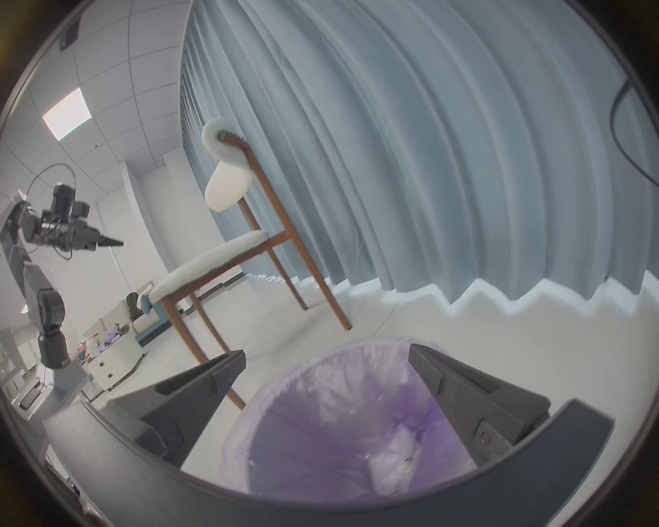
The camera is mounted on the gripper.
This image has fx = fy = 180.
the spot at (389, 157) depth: 46.5 centimeters
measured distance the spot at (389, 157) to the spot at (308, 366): 55.9 centimeters
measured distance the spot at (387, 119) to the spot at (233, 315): 152.4 centimeters
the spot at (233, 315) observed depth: 129.9 centimeters
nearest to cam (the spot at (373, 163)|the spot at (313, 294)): the spot at (373, 163)
